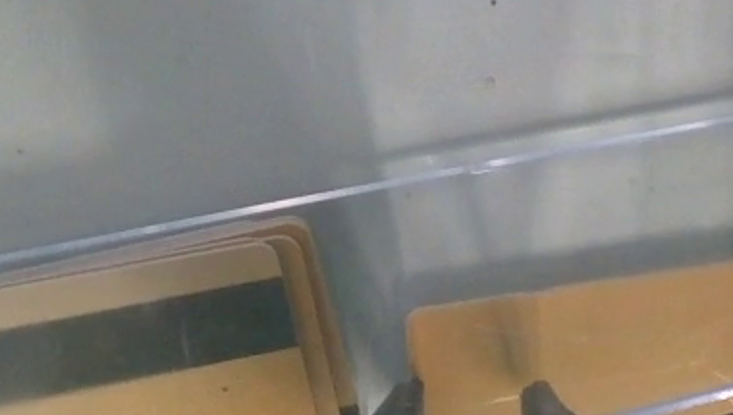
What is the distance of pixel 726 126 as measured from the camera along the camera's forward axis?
0.444 ft

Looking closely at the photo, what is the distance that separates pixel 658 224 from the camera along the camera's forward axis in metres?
0.142

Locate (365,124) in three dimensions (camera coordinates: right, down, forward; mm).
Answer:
(0, -12, 128)

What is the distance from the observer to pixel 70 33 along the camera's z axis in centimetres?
11.8

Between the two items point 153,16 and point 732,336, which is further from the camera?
point 732,336

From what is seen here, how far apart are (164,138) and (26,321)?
0.036 meters

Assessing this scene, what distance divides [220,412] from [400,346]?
0.032 metres

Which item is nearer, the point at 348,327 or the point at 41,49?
the point at 41,49

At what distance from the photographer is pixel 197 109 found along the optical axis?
0.125 metres

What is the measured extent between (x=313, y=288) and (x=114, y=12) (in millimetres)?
49

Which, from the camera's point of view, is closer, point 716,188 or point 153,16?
point 153,16

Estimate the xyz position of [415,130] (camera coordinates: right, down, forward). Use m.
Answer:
(0.008, -0.012, 0.129)

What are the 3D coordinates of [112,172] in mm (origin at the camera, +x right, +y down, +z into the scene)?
(-36, -5, 127)

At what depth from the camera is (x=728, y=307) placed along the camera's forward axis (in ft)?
0.491

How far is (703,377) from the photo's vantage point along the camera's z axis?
0.502 feet

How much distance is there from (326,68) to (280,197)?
21 millimetres

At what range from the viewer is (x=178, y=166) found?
0.128 metres

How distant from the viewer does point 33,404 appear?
135 mm

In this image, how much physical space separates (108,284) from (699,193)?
0.098m

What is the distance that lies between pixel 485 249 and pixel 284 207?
0.034 m

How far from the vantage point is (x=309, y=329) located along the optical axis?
0.453ft
